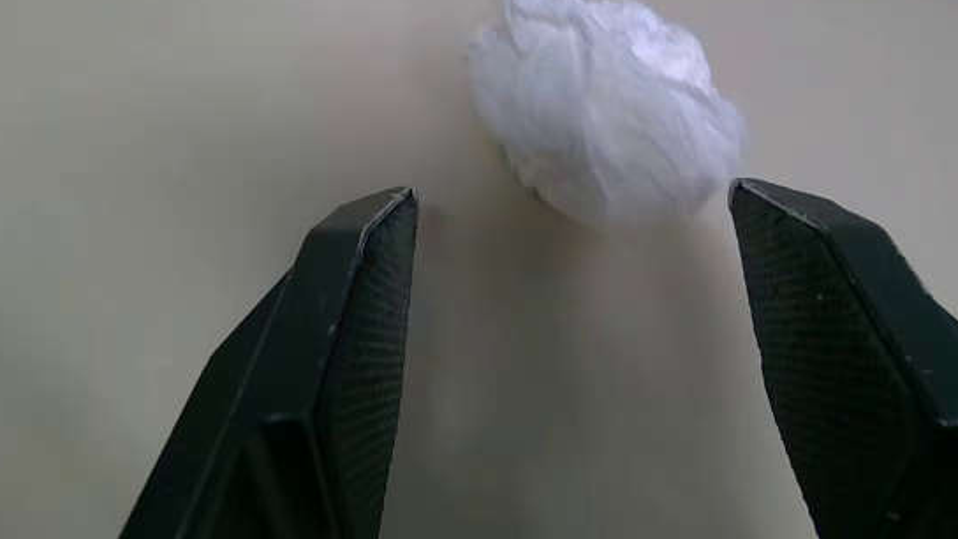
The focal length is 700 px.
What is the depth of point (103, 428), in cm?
8.0
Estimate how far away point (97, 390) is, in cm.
8.2
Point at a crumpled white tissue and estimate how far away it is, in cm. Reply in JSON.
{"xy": [603, 103], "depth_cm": 10.2}
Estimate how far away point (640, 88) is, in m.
0.103
